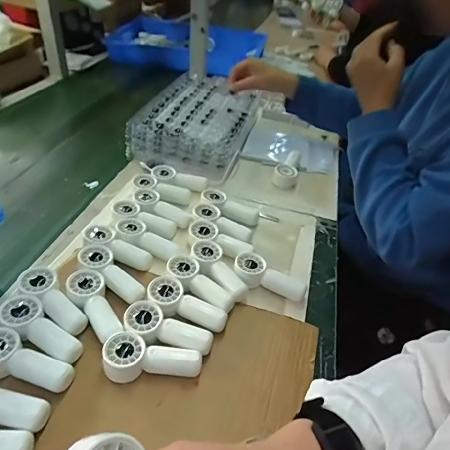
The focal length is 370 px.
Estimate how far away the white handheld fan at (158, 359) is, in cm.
42.0
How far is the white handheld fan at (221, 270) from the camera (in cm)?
54.4
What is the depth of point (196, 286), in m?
0.503
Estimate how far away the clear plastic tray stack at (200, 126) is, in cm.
90.6
